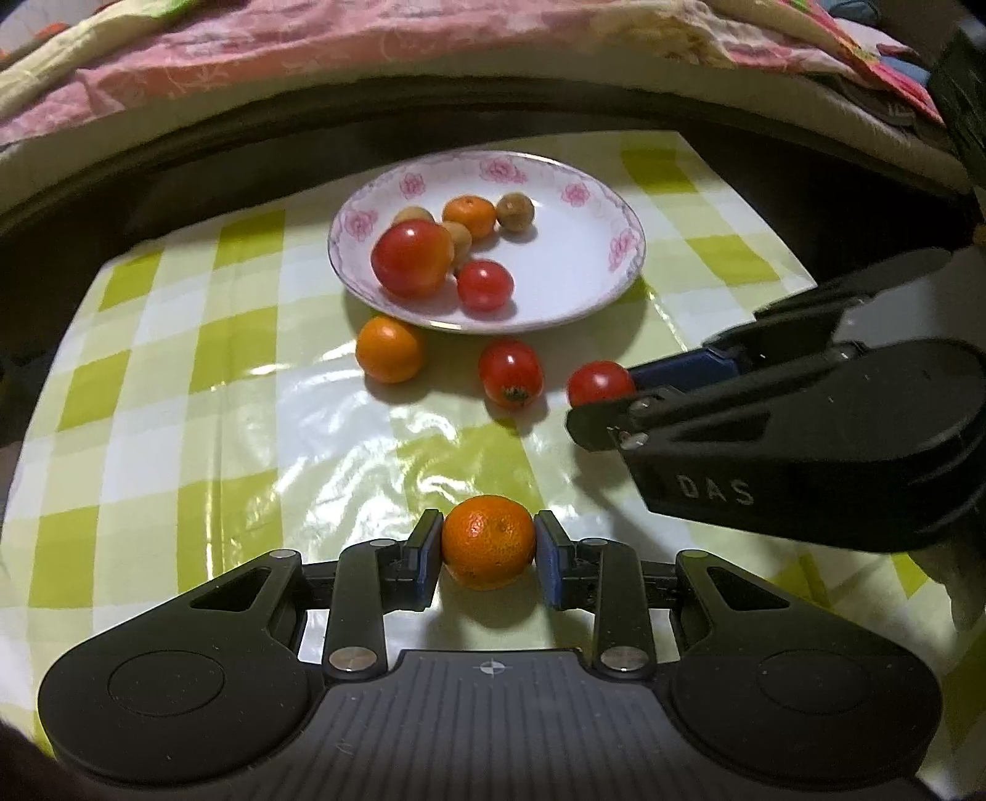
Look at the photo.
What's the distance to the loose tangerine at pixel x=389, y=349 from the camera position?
8.1 inches
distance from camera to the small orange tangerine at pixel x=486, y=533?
5.4 inches
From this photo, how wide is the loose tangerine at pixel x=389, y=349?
1.4 inches
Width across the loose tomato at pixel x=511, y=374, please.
1.1 inches
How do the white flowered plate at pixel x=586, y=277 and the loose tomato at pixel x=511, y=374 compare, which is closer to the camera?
The loose tomato
